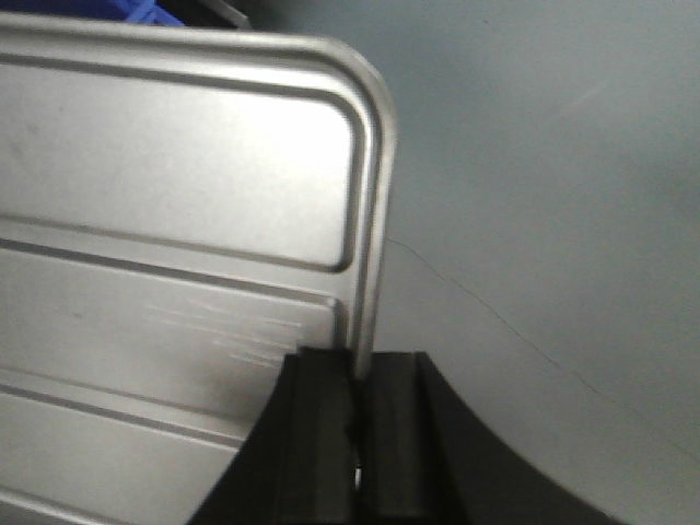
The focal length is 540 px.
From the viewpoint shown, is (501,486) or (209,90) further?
(209,90)

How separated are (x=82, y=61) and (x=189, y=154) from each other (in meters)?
0.03

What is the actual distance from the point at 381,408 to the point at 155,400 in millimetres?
63

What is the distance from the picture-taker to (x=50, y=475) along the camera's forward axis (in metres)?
0.15

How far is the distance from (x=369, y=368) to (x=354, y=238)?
27mm

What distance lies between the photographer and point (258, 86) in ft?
0.36

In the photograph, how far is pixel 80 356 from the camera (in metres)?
0.13

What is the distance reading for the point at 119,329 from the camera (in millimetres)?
125

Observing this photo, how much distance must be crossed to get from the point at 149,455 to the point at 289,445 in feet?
0.23

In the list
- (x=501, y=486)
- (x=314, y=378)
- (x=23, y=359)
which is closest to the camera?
(x=501, y=486)

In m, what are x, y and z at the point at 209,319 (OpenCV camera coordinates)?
(-0.031, 0.017, 0.120)

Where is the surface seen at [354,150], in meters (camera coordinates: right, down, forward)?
(0.001, -0.019, 0.109)

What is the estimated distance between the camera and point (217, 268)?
0.12 metres

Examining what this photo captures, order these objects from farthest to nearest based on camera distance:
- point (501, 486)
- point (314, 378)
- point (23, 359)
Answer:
point (23, 359) → point (314, 378) → point (501, 486)

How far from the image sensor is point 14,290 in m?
0.13

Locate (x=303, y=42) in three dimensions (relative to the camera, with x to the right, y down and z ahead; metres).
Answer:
(-0.008, -0.037, 0.100)

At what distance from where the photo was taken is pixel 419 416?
9.5cm

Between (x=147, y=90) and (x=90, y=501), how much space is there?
0.378 feet

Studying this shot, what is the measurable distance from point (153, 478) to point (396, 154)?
955 millimetres

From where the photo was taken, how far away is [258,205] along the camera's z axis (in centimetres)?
11.6

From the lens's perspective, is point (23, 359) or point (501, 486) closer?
point (501, 486)

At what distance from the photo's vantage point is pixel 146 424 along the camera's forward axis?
0.435 feet

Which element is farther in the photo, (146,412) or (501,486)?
(146,412)
